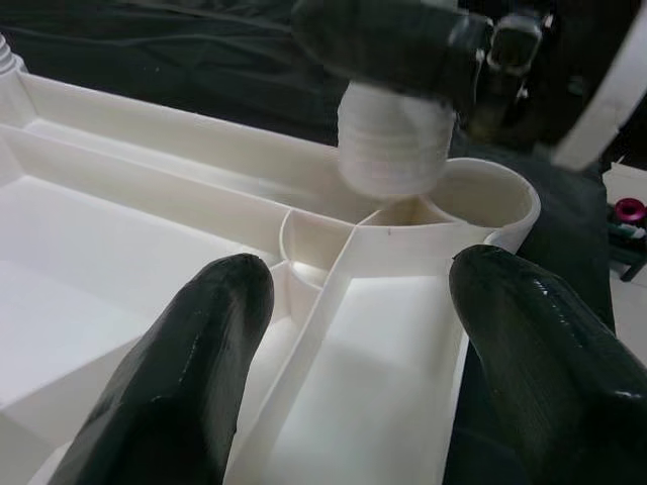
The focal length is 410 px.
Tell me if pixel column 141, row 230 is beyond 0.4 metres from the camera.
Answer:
no
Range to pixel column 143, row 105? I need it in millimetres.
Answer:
~236 millimetres
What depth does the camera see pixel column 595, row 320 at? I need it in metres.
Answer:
~0.065 metres
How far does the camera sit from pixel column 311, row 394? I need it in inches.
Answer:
~6.0 inches
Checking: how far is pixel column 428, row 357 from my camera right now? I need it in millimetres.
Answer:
~162 millimetres
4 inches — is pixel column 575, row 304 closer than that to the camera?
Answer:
yes
